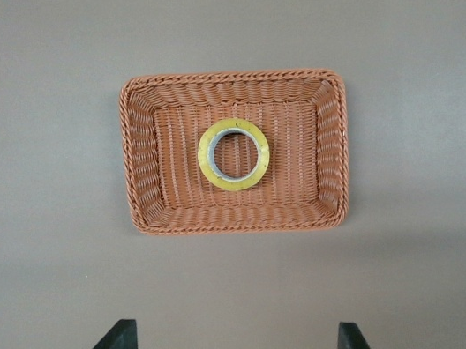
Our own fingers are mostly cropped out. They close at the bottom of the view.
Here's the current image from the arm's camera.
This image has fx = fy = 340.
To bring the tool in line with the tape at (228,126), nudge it left.
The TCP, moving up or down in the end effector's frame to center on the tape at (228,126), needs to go 6.4 in up.
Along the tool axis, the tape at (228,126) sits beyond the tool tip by 15.2 in.
